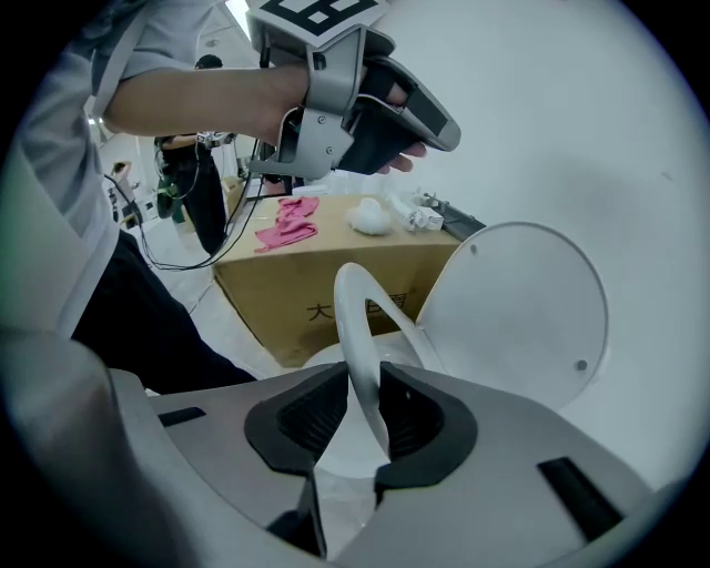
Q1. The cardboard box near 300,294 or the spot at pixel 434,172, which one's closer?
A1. cardboard box near 300,294

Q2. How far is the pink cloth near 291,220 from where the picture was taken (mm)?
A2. 484

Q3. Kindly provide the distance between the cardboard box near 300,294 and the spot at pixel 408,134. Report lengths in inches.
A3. 16.9

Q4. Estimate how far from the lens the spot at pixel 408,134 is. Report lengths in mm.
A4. 120

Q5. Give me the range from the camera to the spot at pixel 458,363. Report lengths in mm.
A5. 340

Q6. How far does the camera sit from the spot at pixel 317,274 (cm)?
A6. 42.2

